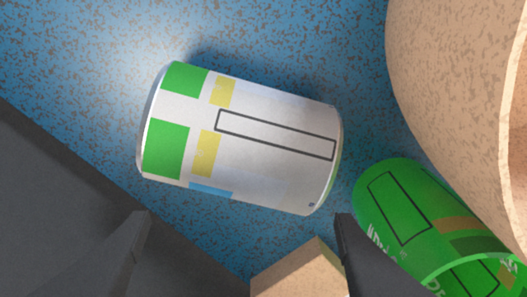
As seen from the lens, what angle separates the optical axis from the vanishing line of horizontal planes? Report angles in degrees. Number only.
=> 67
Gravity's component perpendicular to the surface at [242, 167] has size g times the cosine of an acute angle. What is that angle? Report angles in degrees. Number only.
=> 0
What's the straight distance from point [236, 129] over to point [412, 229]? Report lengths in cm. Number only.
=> 11.3
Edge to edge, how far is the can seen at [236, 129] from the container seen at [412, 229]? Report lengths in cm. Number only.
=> 4.4
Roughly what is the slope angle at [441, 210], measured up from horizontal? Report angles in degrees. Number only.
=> 89
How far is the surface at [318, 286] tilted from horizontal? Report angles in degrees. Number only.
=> 0
